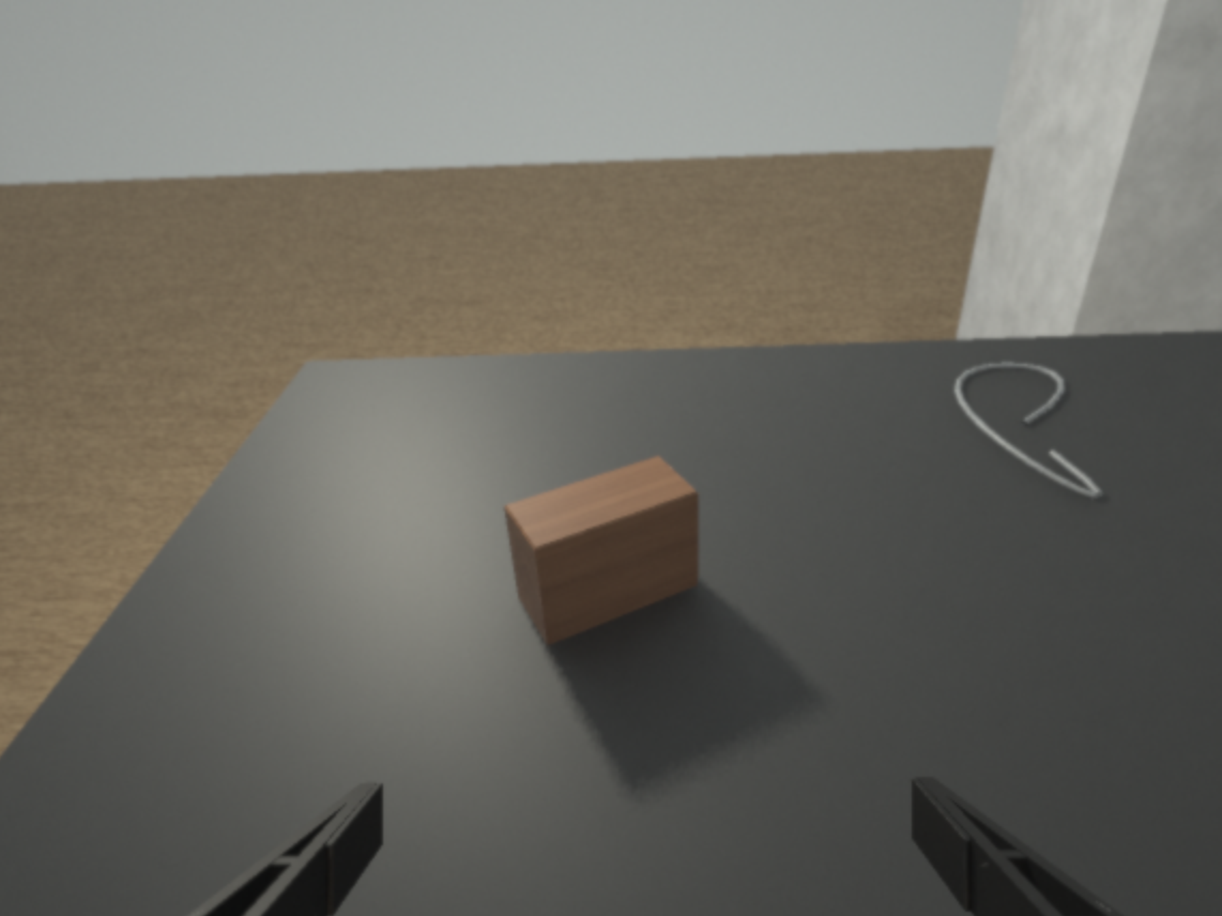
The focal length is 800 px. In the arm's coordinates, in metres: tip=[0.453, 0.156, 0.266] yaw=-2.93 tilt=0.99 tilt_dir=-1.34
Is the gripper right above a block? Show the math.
Block: pixel (604, 546)
Spot straight below the gripper: below the image
Offset right in the image ~ -0.024 m
Offset up in the image ~ 0.251 m
Image right, in the arm's axes = (cos(yaw), sin(yaw)) = (cos(-2.93), sin(-2.93)) = (-0.978, -0.210)
Image up, in the arm's axes = (-sin(yaw), cos(yaw)) = (0.210, -0.978)
Move = offset right * image right + offset up * image up = -0.024 * (-0.978, -0.210) + 0.251 * (0.210, -0.978) = (0.076, -0.240) m
Goal = tip + move = (0.453, 0.156) + (0.076, -0.240) = (0.529, -0.084) m
Length of the move = sqrt(0.076**2 + (-0.240)**2) = 0.252 m
Lined up (within 0.02 m)? 0.252 >= 0.02, so no
